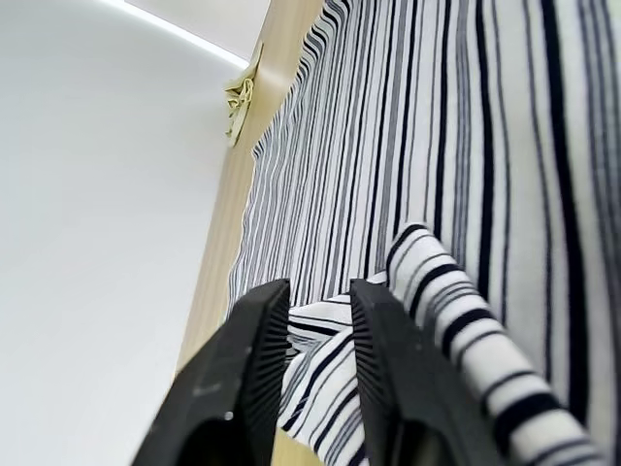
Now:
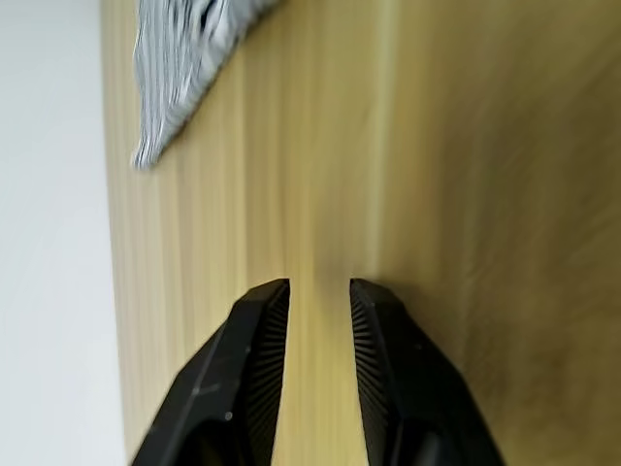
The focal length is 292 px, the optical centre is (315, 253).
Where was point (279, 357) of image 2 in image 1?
on the gripper
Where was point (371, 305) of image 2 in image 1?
on the gripper
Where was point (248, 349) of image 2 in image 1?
on the gripper
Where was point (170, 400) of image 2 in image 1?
on the gripper
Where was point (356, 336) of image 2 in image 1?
on the gripper
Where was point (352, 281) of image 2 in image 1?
on the gripper
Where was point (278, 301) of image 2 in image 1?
on the gripper
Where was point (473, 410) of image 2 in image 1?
on the gripper
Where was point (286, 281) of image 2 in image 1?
on the gripper
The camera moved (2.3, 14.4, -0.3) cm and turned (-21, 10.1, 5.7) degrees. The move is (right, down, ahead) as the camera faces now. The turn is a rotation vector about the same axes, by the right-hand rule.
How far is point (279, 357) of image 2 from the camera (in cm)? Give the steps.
Same point in image 1: it moves with the camera, so can't triangulate
Depth by eye ≈ 8.0 cm
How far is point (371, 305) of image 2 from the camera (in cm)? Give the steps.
Same point in image 1: it moves with the camera, so can't triangulate
Depth by eye ≈ 7.1 cm
